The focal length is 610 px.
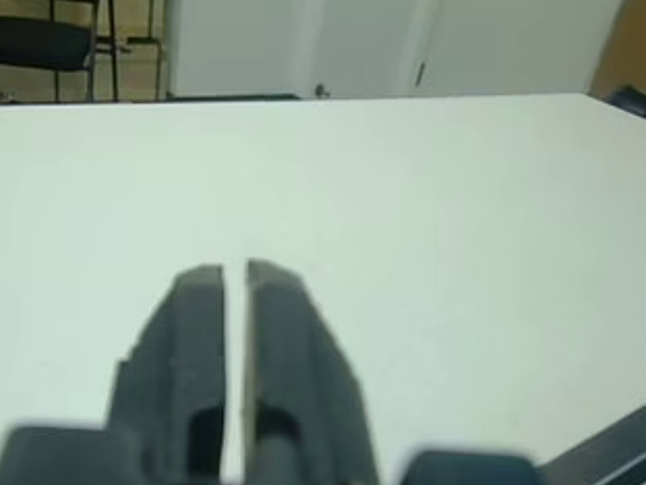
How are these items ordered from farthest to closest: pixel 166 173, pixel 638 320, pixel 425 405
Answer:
1. pixel 166 173
2. pixel 638 320
3. pixel 425 405

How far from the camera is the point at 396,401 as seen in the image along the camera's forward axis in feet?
1.067

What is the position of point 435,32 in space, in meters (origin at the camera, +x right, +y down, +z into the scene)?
(0.486, -0.924, 2.990)

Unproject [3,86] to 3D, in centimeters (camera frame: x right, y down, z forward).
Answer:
(-118.3, -58.7, 221.8)

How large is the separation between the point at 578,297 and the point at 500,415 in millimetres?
184

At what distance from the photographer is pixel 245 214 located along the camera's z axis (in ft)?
1.708

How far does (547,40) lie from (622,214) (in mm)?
1987

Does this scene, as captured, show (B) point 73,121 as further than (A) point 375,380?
Yes

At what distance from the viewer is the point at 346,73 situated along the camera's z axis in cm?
298.4

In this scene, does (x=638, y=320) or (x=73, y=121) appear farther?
(x=73, y=121)

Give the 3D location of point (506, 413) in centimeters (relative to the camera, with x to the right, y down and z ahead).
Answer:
(9.7, 9.1, 33.4)

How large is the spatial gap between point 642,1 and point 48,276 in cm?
221.3

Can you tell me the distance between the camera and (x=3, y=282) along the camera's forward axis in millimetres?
357

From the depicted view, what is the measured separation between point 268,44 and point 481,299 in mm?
2559

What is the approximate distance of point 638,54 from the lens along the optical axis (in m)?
2.137

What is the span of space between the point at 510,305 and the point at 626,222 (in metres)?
0.264

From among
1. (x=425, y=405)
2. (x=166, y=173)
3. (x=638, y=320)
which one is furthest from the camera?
(x=166, y=173)

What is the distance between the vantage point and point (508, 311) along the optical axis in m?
0.440

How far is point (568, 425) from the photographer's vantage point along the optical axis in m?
0.334

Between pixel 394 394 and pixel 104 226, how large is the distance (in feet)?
0.845

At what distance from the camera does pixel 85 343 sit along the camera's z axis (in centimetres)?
31.9

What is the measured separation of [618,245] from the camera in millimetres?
594
